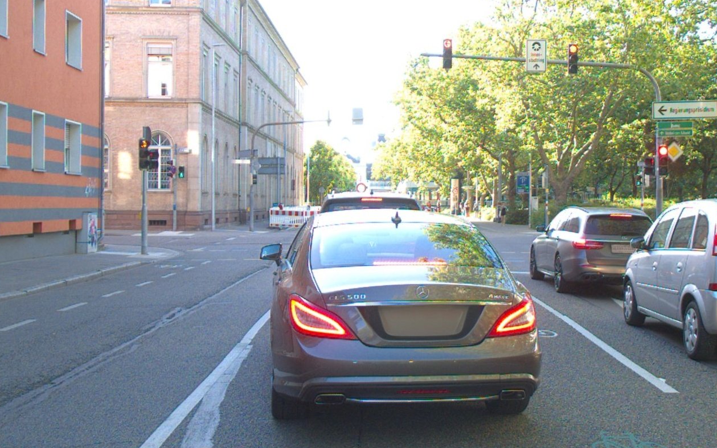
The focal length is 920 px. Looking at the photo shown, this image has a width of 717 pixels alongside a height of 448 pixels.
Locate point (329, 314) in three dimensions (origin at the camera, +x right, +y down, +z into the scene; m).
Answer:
(-0.18, 0.53, 5.69)

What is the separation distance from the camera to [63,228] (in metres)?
24.4

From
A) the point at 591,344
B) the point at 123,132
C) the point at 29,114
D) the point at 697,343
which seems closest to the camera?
the point at 697,343

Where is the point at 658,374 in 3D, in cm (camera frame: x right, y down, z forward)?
(271, 130, 824)

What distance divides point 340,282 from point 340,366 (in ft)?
1.59

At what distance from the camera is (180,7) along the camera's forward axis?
44.4 metres

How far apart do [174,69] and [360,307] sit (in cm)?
4063

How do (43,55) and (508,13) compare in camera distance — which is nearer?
(43,55)

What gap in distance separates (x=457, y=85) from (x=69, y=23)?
43049 mm

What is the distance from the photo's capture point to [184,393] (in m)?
7.69

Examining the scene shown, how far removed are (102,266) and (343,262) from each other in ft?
53.0

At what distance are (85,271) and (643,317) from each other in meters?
12.3

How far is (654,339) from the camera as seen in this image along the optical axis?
1058 centimetres

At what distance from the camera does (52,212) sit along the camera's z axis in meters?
23.6

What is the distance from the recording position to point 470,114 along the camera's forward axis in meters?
65.4

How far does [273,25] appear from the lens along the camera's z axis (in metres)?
66.3

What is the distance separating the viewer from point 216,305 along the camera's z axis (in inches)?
548

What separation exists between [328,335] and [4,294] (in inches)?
444

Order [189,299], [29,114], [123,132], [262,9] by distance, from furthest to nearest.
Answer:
1. [262,9]
2. [123,132]
3. [29,114]
4. [189,299]

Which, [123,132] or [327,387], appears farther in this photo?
[123,132]

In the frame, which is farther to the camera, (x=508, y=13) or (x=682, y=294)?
(x=508, y=13)

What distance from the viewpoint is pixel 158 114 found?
44539mm

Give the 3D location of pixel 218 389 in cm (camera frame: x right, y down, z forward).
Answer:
(-115, 130, 770)
